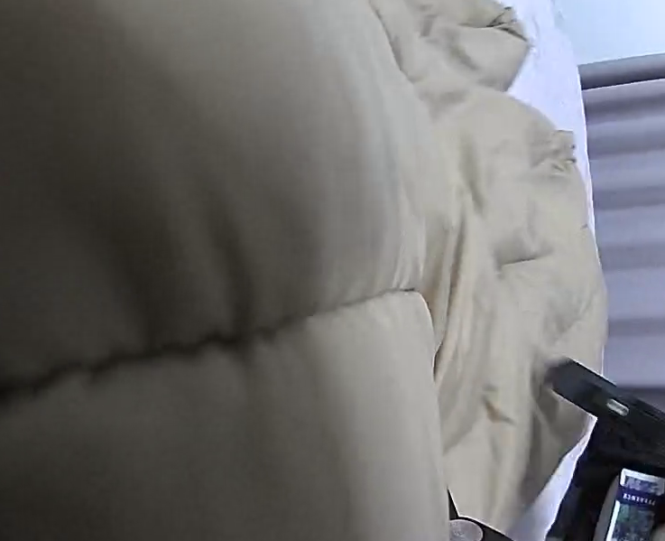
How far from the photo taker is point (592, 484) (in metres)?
1.098

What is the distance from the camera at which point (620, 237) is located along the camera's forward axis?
3.818 ft

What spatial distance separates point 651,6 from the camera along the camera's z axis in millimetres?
1178

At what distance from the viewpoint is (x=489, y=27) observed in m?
0.330

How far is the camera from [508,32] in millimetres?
334
